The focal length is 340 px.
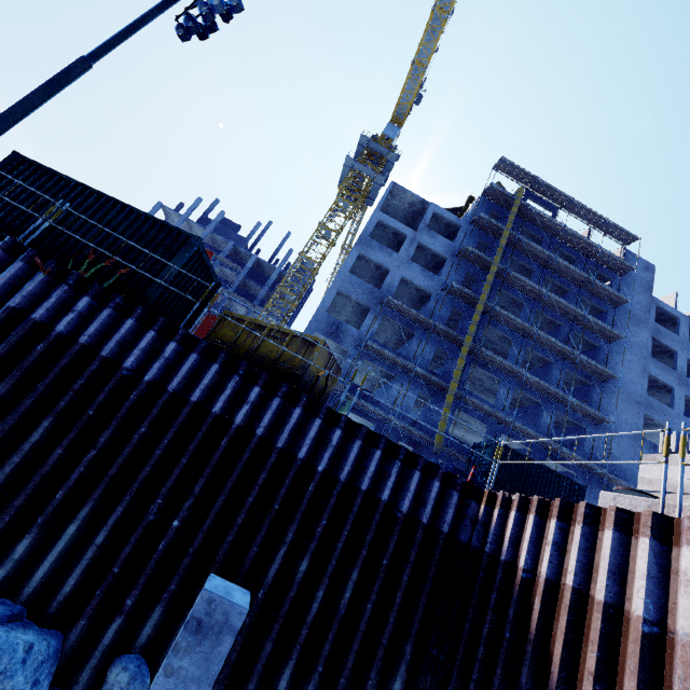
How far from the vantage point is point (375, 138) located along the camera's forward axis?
156 ft

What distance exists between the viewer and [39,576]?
5.71 m

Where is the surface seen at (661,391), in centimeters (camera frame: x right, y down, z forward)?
(3058, 453, 3334)

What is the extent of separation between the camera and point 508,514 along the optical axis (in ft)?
23.0

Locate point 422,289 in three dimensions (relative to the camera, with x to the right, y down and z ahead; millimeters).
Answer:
(6417, -4622, 28719)

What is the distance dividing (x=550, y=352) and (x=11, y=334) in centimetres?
3304

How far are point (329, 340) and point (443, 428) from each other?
9.93 metres

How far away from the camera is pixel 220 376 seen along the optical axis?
24.5 ft

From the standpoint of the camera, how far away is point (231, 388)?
7312 millimetres

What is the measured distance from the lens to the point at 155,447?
6688 mm

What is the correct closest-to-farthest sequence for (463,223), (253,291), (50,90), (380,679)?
1. (380,679)
2. (50,90)
3. (463,223)
4. (253,291)

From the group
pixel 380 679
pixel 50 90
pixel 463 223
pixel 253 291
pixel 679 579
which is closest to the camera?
pixel 679 579

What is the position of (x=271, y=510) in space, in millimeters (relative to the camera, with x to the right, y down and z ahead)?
(-1451, 3251, 6777)

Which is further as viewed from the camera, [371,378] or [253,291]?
[253,291]

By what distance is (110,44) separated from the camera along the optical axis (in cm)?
1034

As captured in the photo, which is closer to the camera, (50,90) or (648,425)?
(50,90)

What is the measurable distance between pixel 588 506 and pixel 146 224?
11534 millimetres

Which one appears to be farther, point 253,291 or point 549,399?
point 253,291

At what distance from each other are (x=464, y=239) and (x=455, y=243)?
1.03 meters

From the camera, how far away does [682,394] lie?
31.4m

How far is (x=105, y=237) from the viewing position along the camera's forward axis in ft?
29.6

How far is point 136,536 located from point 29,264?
234 inches

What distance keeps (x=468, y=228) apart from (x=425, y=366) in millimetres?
14434
